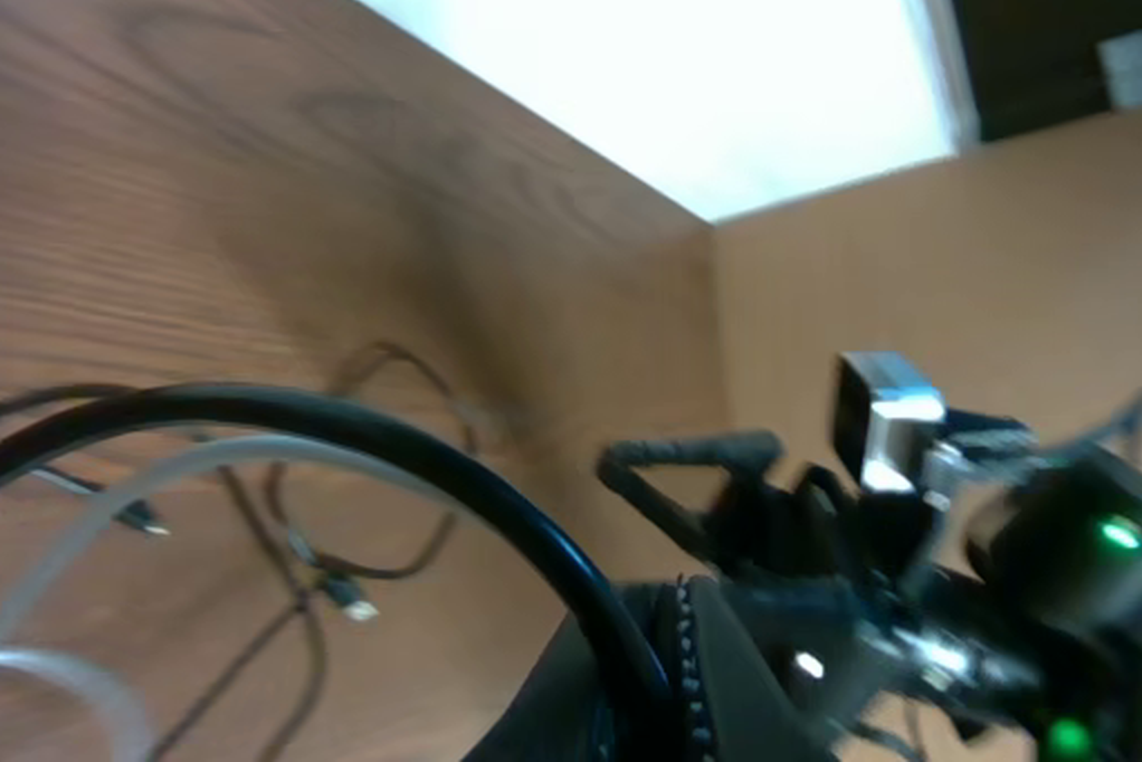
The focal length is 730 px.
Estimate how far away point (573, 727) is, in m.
0.059
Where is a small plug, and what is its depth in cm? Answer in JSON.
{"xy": [340, 586], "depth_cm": 43.8}
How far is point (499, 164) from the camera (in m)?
0.658
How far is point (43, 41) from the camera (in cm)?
34.6
